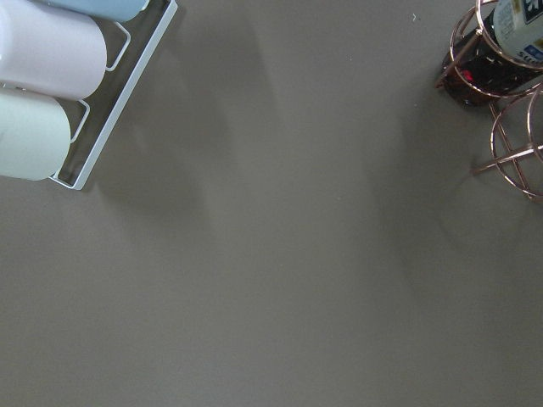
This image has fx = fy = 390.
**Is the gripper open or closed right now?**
Can't tell, no gripper is visible

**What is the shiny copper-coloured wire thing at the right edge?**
A wire bottle rack

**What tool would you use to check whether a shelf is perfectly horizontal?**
A spirit level

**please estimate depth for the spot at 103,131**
399mm

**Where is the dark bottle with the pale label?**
It is in the copper-coloured wire rack.

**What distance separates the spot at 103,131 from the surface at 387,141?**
282mm

